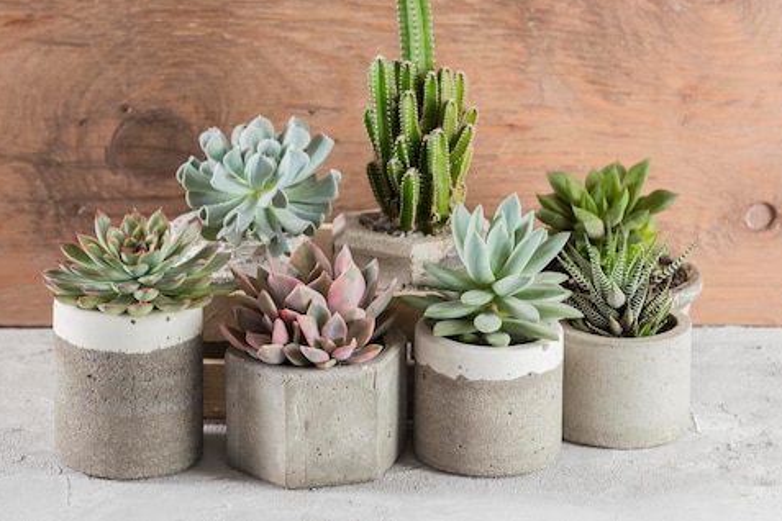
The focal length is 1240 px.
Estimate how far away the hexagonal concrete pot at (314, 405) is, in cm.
85.1
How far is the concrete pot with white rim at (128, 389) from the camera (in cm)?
86.1
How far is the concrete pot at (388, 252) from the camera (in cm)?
97.6
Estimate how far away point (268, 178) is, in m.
0.942
